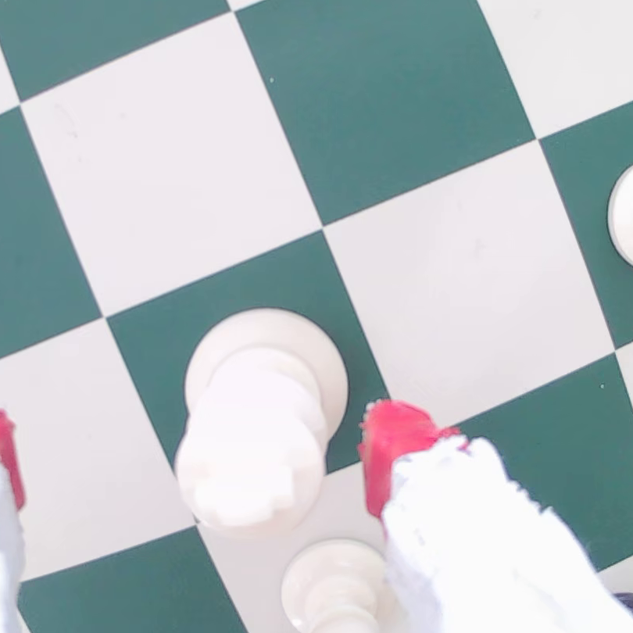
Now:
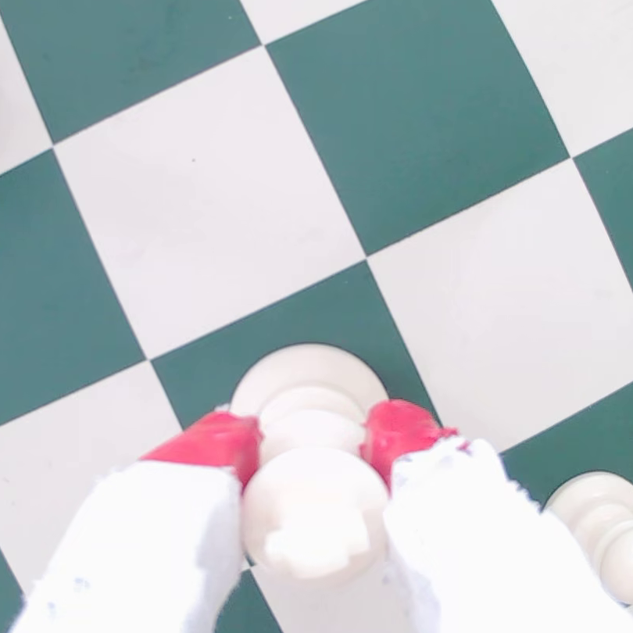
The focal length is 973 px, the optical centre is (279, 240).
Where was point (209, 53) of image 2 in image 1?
out of view
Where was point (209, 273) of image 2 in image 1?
out of view
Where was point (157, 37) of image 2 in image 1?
out of view
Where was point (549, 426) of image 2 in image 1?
[617, 107]
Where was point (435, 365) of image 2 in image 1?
[509, 34]
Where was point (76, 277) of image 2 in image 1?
out of view
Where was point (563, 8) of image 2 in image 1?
out of view
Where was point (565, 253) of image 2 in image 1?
out of view
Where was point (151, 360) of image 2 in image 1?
[234, 13]
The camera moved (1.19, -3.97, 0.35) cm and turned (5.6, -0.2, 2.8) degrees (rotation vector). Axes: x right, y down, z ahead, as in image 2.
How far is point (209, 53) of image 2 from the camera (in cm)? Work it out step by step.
Match in image 1: out of view, so can't triangulate
Estimated depth ≈ 15.2 cm
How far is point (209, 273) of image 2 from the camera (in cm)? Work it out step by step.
Match in image 1: out of view, so can't triangulate
Estimated depth ≈ 14.9 cm
